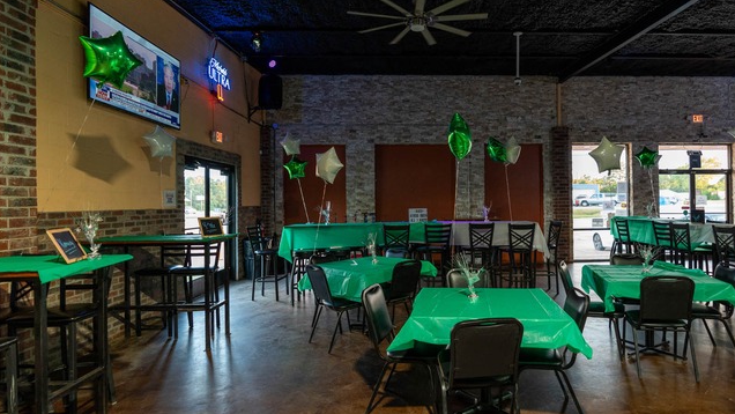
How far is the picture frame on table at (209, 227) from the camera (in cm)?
477.3
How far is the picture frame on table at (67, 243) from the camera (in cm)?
281.4
